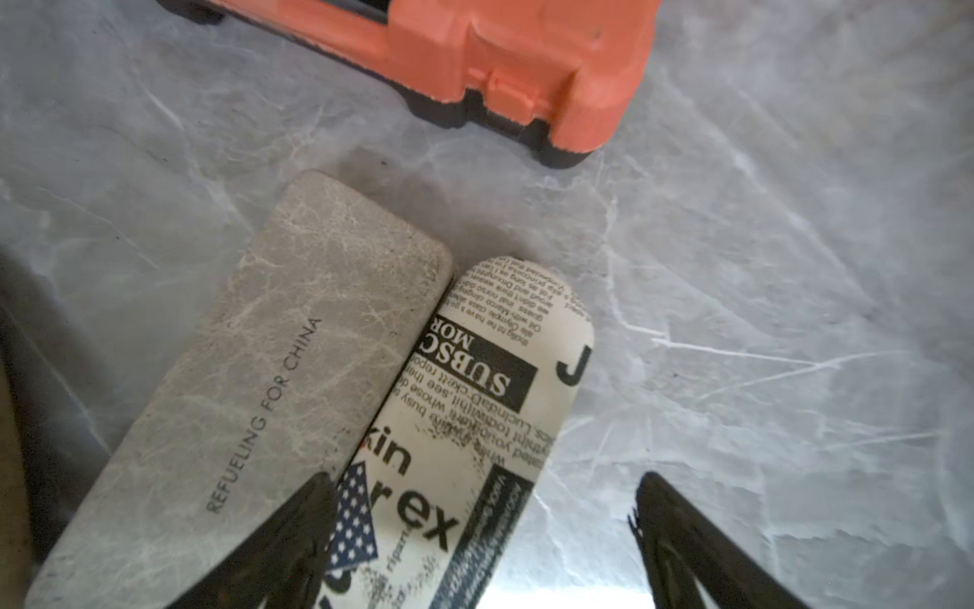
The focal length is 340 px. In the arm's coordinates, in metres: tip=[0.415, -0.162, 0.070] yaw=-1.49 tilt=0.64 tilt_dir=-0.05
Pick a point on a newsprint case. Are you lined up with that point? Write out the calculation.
Newsprint case: at (474, 378)
Where the gripper would land if lowered vertically: (479, 474)
Gap right in the picture ≈ -0.002 m
Gap up in the picture ≈ 0.028 m
Picture right, in the arm's axes = (cos(yaw), sin(yaw)) = (cos(-1.49), sin(-1.49)) = (0.081, -0.997)
Picture up, in the arm's axes = (-sin(yaw), cos(yaw)) = (0.997, 0.081)
Move = gap right × picture right + gap up × picture up = -0.002 × (0.081, -0.997) + 0.028 × (0.997, 0.081) = (0.028, 0.004) m
Target = tip + move = (0.415, -0.162) + (0.028, 0.004) = (0.443, -0.158) m
Distance to move = √(0.028² + 0.004²) = 0.028 m
Lined up (within 0.02 m)? 0.028 ≥ 0.02, so no
